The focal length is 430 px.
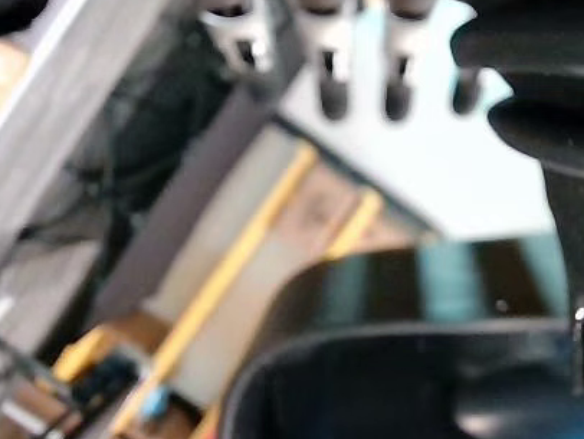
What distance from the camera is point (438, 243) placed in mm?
222

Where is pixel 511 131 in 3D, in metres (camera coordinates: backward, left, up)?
(-0.071, -0.038, 0.015)

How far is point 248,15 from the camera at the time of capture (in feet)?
0.43

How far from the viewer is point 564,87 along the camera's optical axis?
0.06 meters

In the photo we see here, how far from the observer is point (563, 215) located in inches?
2.89

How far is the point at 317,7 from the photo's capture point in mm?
139

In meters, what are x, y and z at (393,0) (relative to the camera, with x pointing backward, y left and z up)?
(-0.123, -0.030, 0.064)

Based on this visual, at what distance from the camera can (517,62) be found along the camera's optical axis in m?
0.06

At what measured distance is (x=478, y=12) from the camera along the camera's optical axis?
67 millimetres

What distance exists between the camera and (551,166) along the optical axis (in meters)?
0.07

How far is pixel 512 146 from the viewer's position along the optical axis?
0.236 feet
